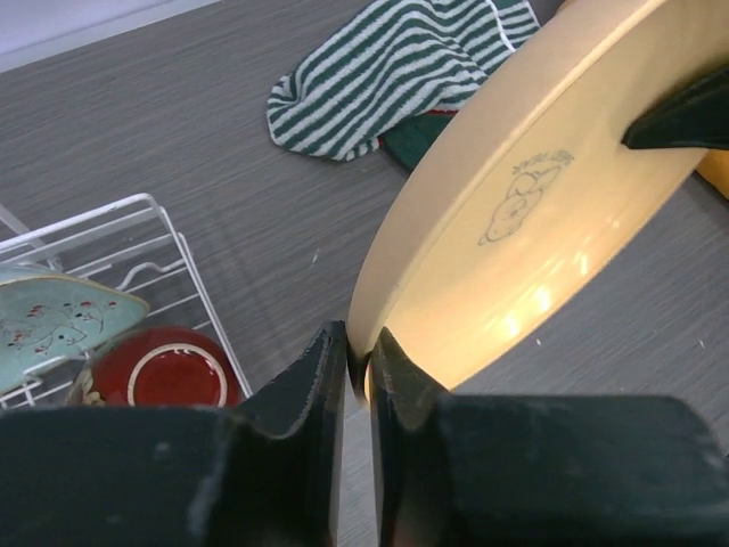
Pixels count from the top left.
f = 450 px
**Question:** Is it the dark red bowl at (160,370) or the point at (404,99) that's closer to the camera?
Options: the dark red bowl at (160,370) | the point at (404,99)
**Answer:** the dark red bowl at (160,370)

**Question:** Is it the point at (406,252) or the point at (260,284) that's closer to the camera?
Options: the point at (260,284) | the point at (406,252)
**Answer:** the point at (406,252)

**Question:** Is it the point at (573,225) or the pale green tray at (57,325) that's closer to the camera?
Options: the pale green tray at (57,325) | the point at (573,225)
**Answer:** the point at (573,225)

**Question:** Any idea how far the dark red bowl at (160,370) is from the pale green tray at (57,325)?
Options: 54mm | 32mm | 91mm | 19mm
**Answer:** 91mm

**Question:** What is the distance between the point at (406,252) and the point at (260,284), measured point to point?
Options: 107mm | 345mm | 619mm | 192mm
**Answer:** 345mm

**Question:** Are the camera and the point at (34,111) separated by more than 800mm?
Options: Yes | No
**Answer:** No

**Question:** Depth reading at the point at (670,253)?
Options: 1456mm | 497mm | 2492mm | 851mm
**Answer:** 497mm

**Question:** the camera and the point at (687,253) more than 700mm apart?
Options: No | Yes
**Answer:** No

